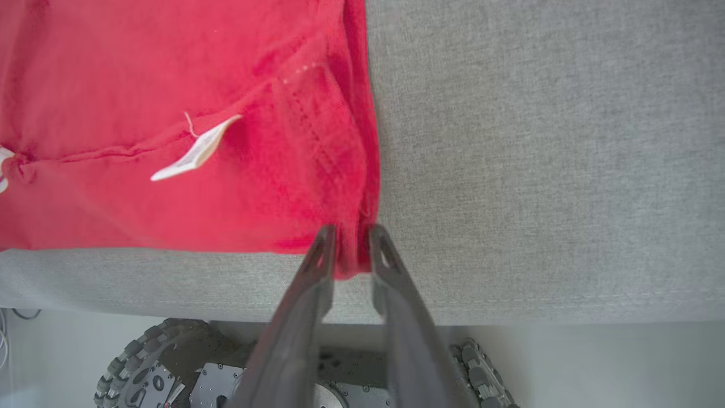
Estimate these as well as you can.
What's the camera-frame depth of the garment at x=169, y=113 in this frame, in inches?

about 5.7 in

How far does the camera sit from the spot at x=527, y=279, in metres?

about 0.130 m

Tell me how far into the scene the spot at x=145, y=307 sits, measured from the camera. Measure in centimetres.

about 20.9 cm

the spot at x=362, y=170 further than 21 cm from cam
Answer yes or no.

no

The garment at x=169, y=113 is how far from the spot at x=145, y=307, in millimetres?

about 158 mm

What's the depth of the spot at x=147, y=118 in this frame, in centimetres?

about 14.8 cm

